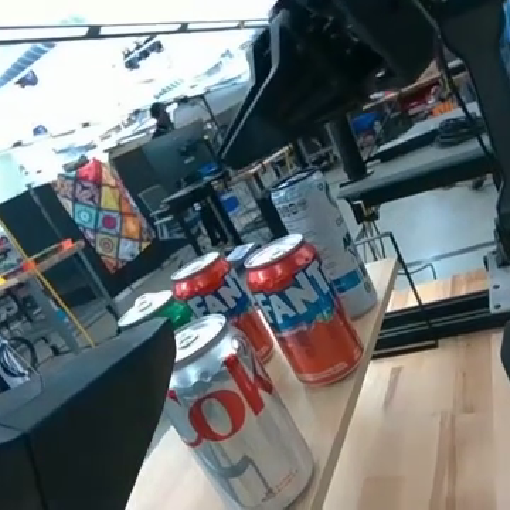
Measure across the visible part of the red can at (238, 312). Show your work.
Physical span ≈ 12.4 cm
Opposite edges: (186, 265), (273, 345)
Span in pixels = √((273 - 186)² + (345 - 265)²) = 118 px
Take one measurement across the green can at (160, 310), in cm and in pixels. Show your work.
Physical span ≈ 5.4 cm
Opposite edges: (129, 310), (190, 310)
Span in pixels = 190 - 129 = 61 px
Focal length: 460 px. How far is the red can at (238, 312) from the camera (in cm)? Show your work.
Distance from the camera = focal length × physical span / span in pixels = 460 × 12.4 / 118 = 48.3 cm
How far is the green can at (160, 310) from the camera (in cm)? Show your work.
Distance from the camera = focal length × physical span / span in pixels = 460 × 5.4 / 61 = 40.7 cm
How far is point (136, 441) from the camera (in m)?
0.087
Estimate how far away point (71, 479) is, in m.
0.066
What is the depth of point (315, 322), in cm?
37.2
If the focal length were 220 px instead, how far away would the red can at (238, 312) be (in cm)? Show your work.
Distance from the camera = focal length × physical span / span in pixels = 220 × 12.4 / 118 = 23.1 cm
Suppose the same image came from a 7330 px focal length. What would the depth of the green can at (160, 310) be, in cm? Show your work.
Distance from the camera = focal length × physical span / span in pixels = 7330 × 5.4 / 61 = 648.9 cm
